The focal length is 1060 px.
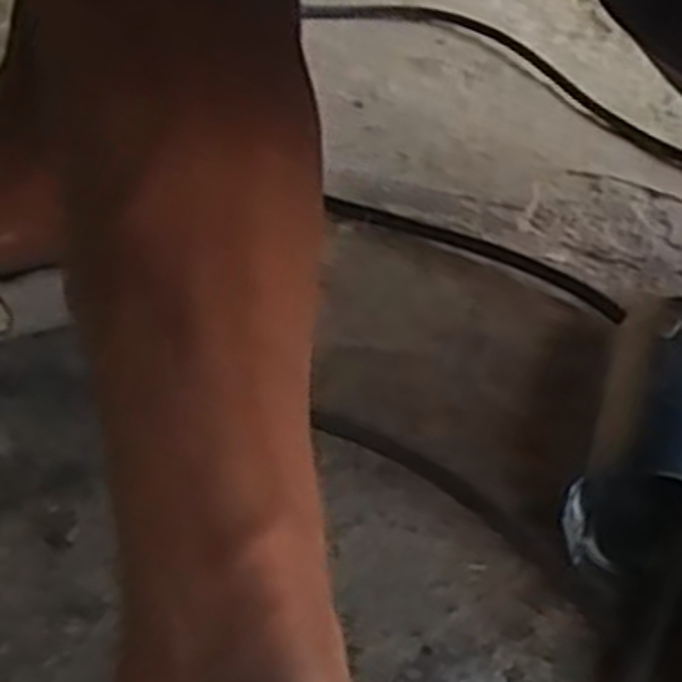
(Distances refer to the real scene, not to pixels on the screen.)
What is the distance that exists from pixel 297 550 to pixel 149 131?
0.391 ft

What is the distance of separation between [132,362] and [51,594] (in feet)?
0.375

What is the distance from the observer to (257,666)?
0.776 feet

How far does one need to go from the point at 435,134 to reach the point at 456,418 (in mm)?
243

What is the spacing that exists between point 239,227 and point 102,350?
4.7 centimetres

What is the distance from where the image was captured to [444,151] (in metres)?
0.600

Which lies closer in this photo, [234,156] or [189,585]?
[189,585]

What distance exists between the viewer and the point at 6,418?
1.365ft

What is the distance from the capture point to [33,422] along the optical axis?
16.19 inches

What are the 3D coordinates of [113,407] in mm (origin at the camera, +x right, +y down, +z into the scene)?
(-57, 17, 274)

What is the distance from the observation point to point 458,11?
81.0 cm

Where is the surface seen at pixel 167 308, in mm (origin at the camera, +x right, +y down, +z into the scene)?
(-43, -7, 275)

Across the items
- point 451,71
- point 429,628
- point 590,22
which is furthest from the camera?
point 590,22

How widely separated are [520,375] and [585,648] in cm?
14.3

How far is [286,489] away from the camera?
0.858 ft

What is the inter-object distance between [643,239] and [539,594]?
0.809 ft

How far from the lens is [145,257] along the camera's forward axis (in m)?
0.280

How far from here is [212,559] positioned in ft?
0.817

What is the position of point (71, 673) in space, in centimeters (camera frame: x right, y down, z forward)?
(-8.2, 10.2, 32.2)

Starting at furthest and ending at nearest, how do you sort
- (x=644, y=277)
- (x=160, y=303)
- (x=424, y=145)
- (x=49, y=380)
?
1. (x=424, y=145)
2. (x=644, y=277)
3. (x=49, y=380)
4. (x=160, y=303)

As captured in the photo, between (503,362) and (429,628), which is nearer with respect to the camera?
(429,628)

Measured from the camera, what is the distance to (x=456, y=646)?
32.8 centimetres

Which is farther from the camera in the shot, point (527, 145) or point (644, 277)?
point (527, 145)
